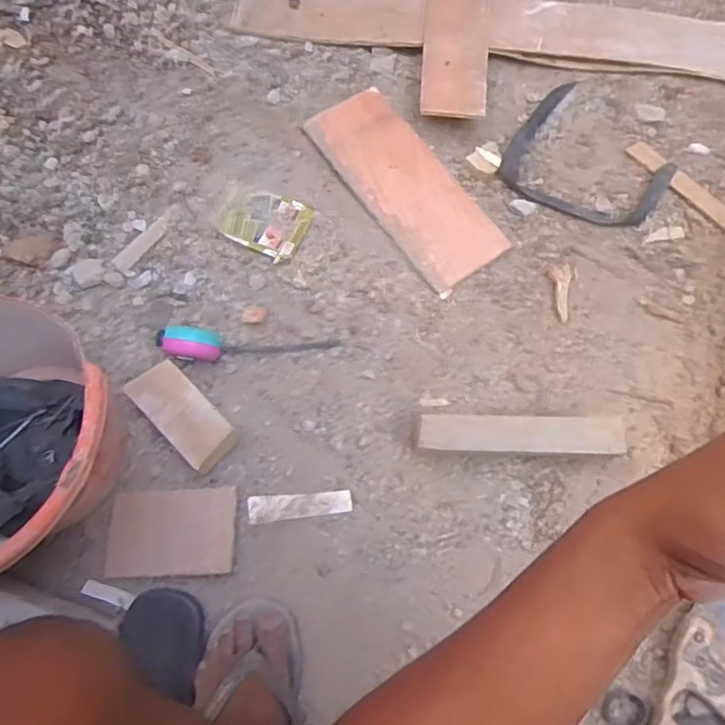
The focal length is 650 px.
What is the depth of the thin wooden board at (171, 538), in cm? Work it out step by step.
Edge pixels: (108, 535), (235, 530)
True size: about 13.7 cm
Apparent size = sqrt((235 - 108)^2 + (535 - 530)^2) = 127 px
Distance from the camera = focal length * true size / apparent size = 650 * 13.7 / 127 = 70.1 cm
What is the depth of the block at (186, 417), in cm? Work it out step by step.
Edge pixels: (143, 372), (221, 458)
True size: about 12.9 cm
Apparent size = sqrt((221 - 143)^2 + (458 - 372)^2) = 116 px
Distance from the camera = focal length * true size / apparent size = 650 * 12.9 / 116 = 72.3 cm
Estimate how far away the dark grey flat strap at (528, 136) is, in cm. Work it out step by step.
Edge pixels: (525, 120), (645, 220)
True size: about 20.2 cm
Apparent size = sqrt((645 - 525)^2 + (220 - 120)^2) = 156 px
Distance from the camera = focal length * true size / apparent size = 650 * 20.2 / 156 = 84.2 cm
